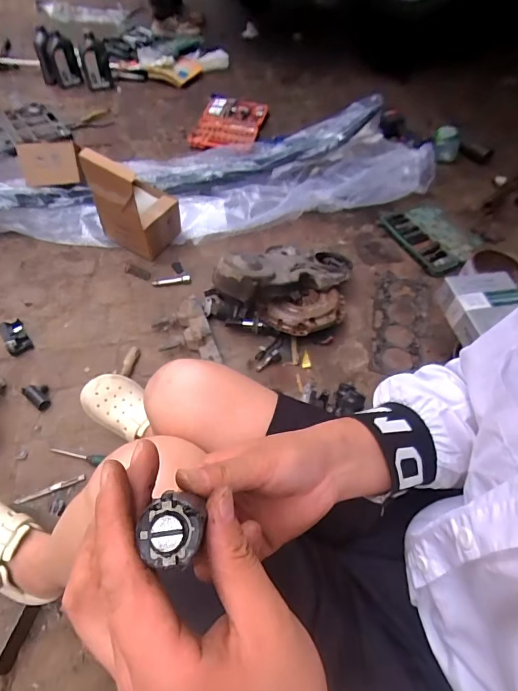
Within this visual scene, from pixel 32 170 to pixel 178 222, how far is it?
454 mm

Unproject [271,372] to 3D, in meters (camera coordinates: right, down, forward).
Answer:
(0.031, 0.066, 0.994)

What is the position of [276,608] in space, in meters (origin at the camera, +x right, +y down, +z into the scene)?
(0.007, 0.111, 0.174)

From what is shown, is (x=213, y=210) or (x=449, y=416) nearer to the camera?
(x=449, y=416)

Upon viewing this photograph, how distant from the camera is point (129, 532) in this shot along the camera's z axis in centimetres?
15.9

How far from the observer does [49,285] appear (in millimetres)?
1099

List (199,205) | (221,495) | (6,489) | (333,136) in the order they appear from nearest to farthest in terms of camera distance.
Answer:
1. (221,495)
2. (6,489)
3. (199,205)
4. (333,136)

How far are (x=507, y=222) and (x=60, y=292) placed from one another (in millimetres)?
1430

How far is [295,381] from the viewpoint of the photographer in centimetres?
99.1

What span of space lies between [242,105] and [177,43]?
56.0cm

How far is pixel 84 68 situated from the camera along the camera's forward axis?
1.731 metres

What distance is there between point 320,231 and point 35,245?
33.45 inches

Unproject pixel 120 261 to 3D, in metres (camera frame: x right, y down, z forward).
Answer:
(-0.392, -0.236, 1.159)

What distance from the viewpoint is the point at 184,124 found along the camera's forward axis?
154.9 centimetres

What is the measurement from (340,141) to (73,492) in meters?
1.339

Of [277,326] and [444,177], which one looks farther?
[444,177]

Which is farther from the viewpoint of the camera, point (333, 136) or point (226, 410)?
point (333, 136)

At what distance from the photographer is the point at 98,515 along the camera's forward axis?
0.528 feet

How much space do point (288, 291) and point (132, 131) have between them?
1.008m

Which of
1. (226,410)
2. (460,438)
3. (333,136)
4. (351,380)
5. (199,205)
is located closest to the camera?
(460,438)

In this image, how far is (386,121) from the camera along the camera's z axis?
1581mm

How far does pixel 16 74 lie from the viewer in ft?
5.576

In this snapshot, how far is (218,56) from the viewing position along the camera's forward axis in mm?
1741
